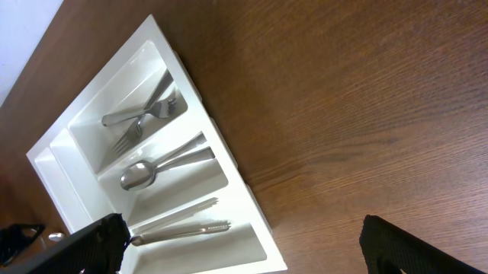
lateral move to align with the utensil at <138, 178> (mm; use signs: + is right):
-169
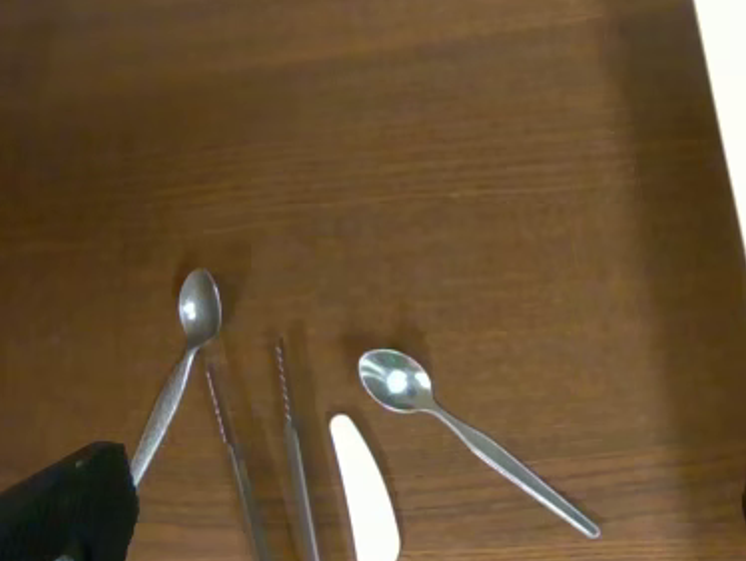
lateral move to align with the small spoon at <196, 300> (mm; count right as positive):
-137
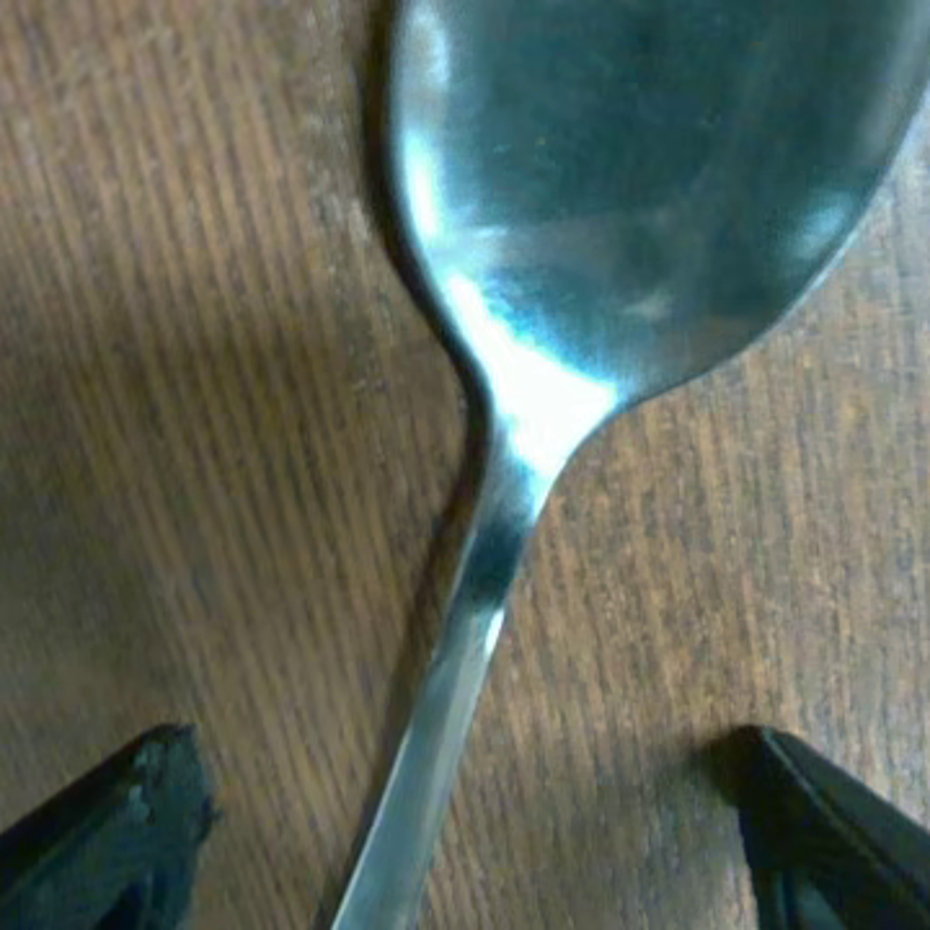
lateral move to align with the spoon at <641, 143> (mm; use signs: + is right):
16
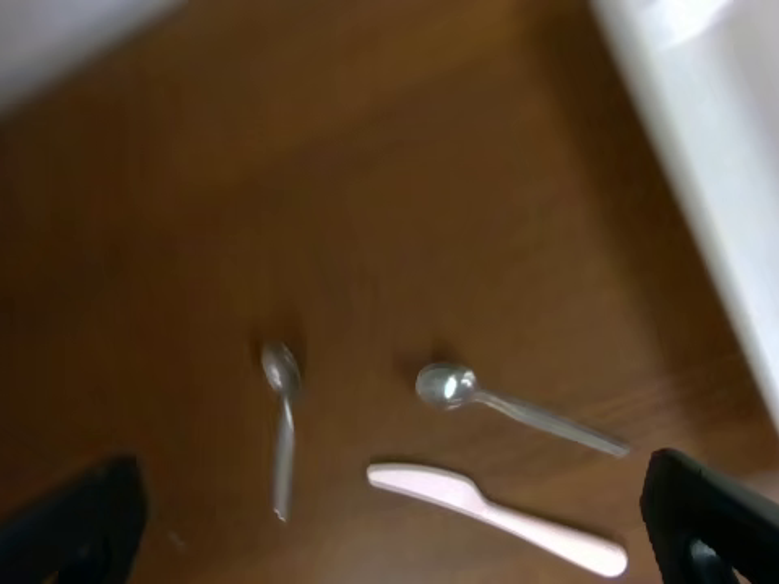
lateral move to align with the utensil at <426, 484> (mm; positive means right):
19
